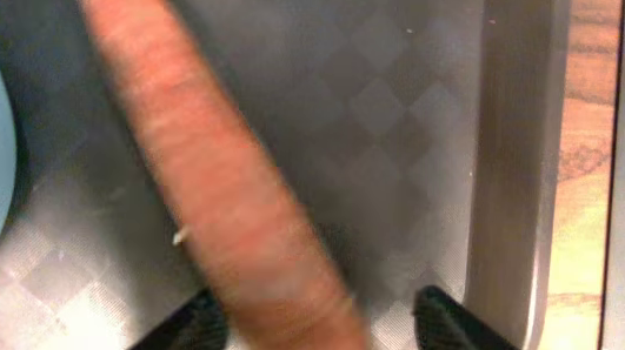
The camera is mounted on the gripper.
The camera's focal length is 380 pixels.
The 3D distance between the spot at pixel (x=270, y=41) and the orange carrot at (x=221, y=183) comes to 4.1 cm.
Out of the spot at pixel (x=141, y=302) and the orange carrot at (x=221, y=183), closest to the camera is the orange carrot at (x=221, y=183).
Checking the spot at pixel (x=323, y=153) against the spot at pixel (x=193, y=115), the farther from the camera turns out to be the spot at pixel (x=323, y=153).
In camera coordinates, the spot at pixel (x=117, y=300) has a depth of 9.6 cm.
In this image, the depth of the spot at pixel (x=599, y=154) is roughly 11.7 cm.
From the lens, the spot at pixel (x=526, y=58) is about 10.4 cm away.
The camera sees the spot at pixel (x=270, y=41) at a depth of 9.6 cm.
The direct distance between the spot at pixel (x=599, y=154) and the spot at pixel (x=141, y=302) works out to 14.0 cm.
